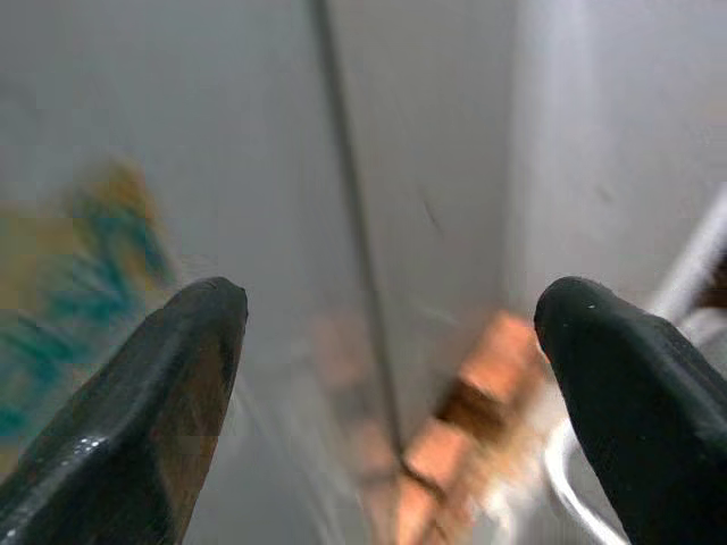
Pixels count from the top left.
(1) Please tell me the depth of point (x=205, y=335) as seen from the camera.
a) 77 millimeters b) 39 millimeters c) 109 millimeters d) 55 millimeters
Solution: a
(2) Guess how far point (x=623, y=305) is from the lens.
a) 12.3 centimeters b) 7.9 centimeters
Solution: b
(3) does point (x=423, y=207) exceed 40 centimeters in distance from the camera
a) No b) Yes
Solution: b
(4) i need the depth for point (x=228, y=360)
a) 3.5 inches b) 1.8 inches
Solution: a
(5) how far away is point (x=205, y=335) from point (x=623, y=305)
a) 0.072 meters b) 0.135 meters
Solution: a
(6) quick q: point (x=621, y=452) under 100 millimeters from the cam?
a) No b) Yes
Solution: b
